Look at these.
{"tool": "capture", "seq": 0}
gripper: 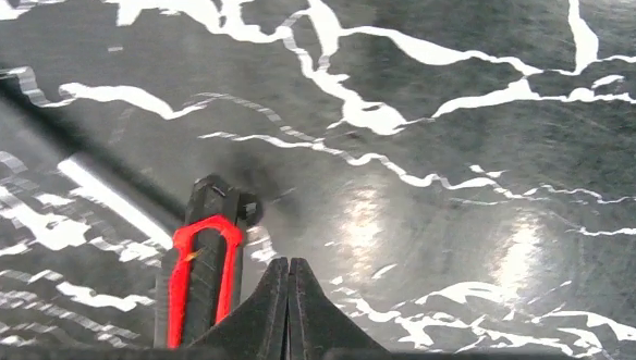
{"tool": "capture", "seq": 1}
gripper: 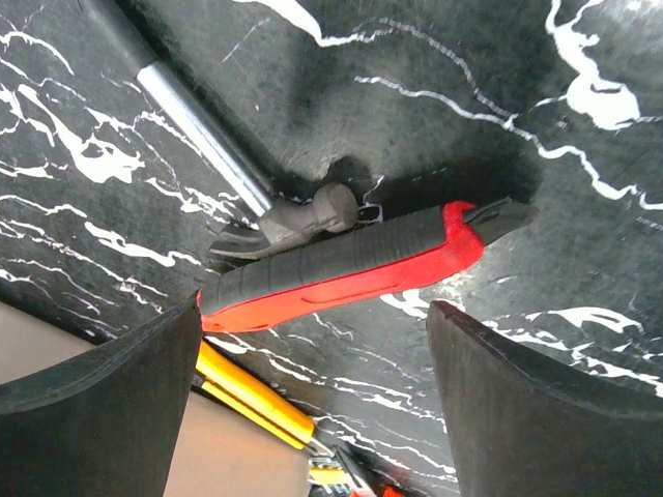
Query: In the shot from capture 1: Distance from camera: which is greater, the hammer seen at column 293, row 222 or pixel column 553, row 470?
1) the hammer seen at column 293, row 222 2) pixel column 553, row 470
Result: 1
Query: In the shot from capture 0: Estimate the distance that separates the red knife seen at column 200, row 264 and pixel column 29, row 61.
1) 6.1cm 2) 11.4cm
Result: 2
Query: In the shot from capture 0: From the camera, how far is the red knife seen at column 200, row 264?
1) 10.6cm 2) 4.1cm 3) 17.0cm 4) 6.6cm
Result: 3
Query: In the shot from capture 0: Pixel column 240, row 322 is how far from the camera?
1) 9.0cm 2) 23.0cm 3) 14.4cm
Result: 1
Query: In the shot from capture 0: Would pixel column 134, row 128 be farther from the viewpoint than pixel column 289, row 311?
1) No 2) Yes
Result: 2
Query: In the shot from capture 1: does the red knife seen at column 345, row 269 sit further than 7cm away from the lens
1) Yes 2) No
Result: 1
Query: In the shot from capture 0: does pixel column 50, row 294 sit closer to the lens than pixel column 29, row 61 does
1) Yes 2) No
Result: 2
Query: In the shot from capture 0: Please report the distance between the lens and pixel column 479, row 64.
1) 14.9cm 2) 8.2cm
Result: 1
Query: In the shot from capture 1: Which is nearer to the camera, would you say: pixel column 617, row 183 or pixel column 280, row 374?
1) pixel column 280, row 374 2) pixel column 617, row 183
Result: 2
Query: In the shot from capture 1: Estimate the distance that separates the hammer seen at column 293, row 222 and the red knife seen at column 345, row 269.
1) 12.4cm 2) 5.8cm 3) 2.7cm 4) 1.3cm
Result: 3
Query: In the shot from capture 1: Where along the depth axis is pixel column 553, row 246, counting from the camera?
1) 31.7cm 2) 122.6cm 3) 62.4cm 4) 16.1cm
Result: 4
